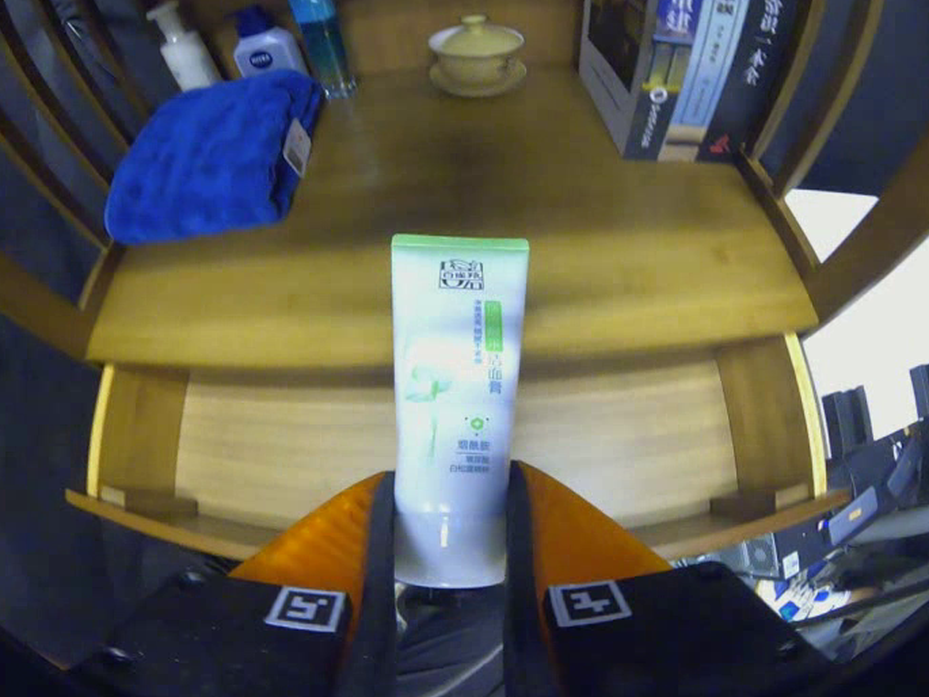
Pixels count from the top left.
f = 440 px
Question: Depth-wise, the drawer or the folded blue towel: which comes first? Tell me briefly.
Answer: The folded blue towel is in front.

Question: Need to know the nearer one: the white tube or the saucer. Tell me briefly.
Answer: Looks like the white tube.

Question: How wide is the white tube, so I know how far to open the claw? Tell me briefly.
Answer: That'd be about 3.3 cm.

